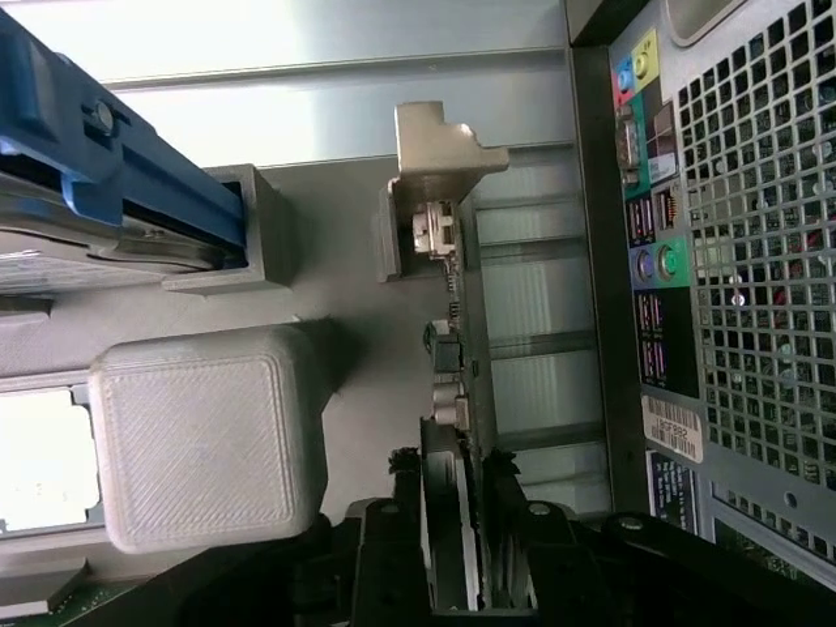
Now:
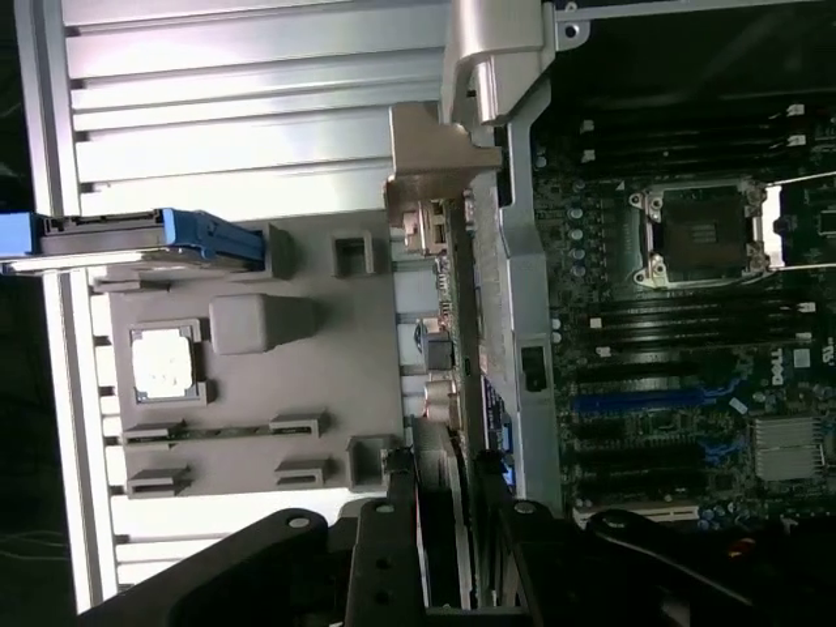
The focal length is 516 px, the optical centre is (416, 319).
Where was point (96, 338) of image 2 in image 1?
out of view
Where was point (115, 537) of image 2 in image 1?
out of view
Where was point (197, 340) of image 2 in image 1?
hidden
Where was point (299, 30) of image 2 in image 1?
out of view
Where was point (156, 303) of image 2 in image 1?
[21, 339]
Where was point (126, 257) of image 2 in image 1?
out of view
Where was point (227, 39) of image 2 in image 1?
out of view
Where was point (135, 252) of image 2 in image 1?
out of view
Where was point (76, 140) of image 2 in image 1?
out of view
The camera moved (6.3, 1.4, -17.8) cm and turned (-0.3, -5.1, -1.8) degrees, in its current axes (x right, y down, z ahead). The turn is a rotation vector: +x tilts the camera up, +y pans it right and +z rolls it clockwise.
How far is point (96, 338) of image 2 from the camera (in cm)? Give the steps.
In image 1: out of view, so can't triangulate
Depth by eye ≈ 39.9 cm
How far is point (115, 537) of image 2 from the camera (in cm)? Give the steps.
In image 1: out of view, so can't triangulate
Depth by eye ≈ 40.5 cm
